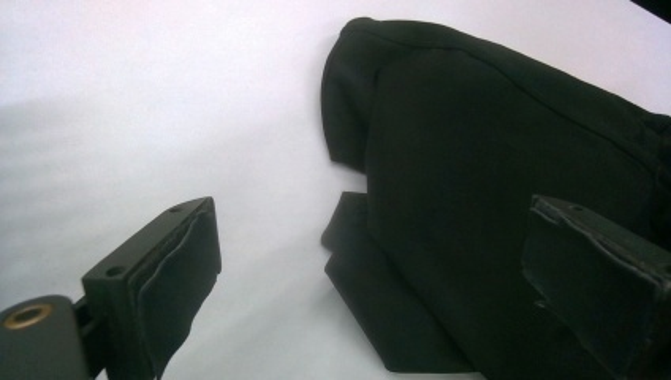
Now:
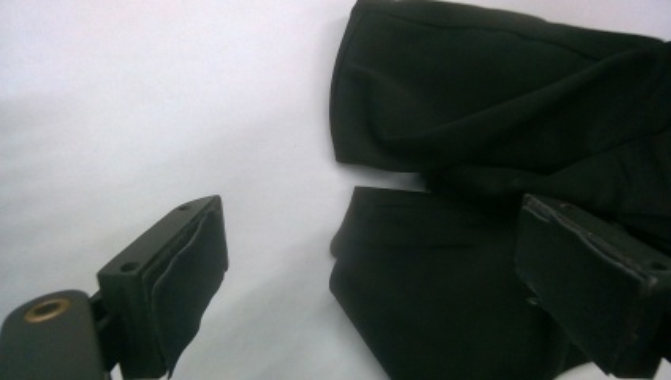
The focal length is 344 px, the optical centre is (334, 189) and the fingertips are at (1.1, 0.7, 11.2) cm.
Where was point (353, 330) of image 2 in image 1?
[354, 321]
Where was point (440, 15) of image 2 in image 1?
[412, 35]
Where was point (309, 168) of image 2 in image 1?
[306, 167]
